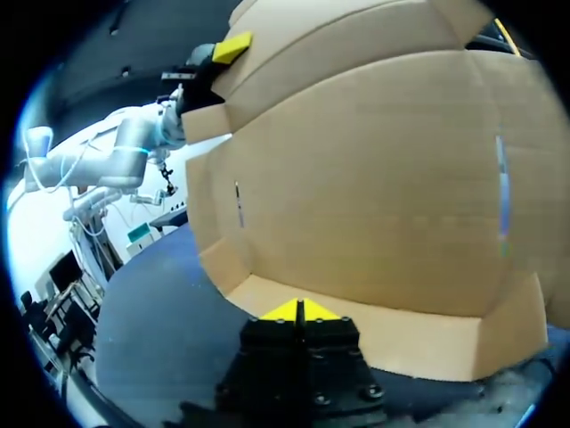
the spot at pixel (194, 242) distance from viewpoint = 35 cm.
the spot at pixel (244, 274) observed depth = 19 cm.
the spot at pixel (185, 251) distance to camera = 31 cm.
